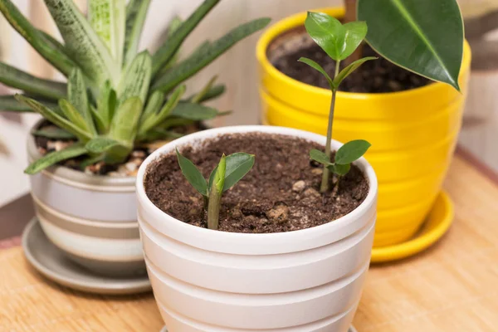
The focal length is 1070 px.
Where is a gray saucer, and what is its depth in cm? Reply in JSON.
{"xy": [70, 269], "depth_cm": 70.7}
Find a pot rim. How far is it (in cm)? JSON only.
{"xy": [252, 236], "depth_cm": 53.7}
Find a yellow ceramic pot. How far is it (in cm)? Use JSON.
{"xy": [378, 121], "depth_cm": 66.5}
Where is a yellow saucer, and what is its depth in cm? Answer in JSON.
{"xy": [423, 236], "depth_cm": 72.9}
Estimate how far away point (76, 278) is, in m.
0.690
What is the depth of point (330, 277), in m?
0.556
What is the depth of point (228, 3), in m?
0.806
